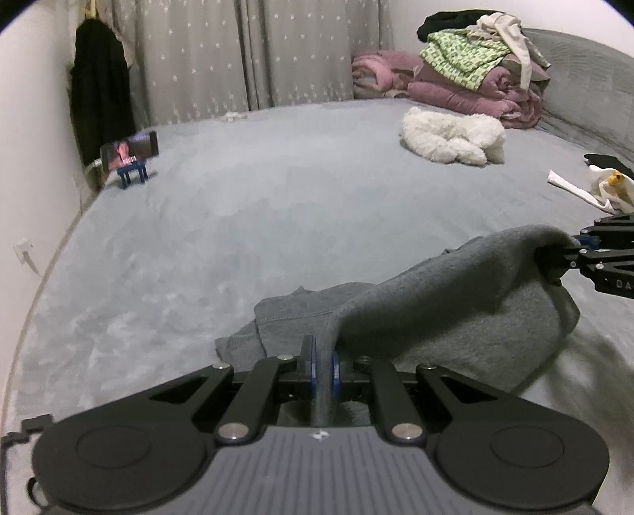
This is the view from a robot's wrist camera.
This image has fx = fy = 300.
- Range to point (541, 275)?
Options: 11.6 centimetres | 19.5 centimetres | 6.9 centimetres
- 19.5 centimetres
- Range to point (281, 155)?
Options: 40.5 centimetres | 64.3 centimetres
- 64.3 centimetres
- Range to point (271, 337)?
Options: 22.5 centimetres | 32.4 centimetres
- 22.5 centimetres
